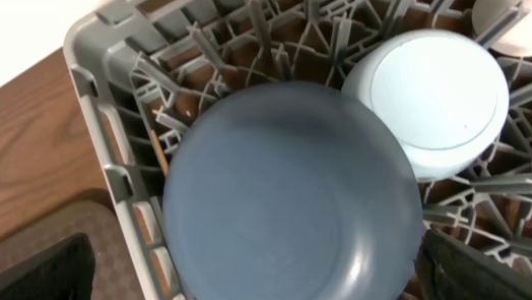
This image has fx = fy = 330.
the light-blue bowl at pixel <431, 96> offset from fingertips:
12 cm right, 1 cm up and 14 cm forward
end effector lateral offset to the dark-blue bowl at pixel <282, 202>:
2 cm right
fingers to the dark-blue bowl at pixel <282, 202> forward along the tool axis:
10 cm
left or right from the gripper to the dishwasher rack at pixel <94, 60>:
Left
the dishwasher rack range from camera:
31 cm
